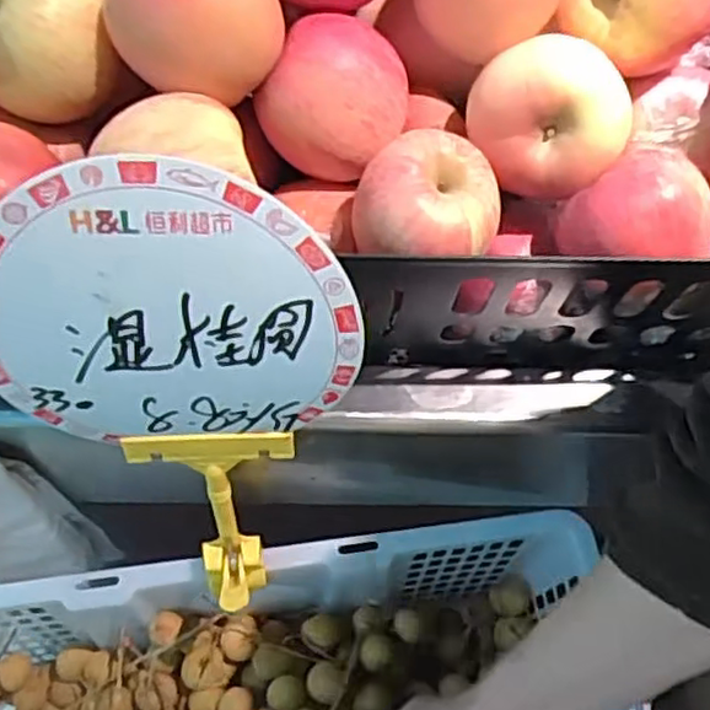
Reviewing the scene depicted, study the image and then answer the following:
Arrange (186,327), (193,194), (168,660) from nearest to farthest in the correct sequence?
(193,194), (186,327), (168,660)

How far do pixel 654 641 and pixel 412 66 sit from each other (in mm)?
309

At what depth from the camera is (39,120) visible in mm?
384

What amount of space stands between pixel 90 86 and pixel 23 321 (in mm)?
115

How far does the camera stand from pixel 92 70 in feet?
1.187

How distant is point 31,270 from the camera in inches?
12.49

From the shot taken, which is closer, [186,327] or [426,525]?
[186,327]

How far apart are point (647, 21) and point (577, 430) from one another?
0.204m

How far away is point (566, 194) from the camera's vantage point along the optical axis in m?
0.372

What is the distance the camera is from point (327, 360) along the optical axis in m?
0.352

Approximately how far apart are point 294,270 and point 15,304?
0.117 metres

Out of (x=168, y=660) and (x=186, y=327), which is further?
(x=168, y=660)

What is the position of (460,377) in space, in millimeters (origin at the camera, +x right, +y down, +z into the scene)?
(57, 12, 430)

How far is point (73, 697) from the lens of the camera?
0.590 metres

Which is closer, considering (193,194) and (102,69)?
(193,194)

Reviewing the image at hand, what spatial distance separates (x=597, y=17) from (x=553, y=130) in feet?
0.212

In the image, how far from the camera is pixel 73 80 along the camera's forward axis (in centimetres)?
35.8

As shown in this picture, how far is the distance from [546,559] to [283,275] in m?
0.352

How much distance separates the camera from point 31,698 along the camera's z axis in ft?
1.956

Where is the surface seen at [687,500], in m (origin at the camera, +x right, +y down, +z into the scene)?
(0.139, 0.061, 0.328)

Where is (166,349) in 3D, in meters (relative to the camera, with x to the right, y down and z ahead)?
(-0.082, -0.002, 0.345)

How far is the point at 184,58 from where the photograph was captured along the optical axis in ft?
1.107

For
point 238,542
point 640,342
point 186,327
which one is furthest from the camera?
point 238,542
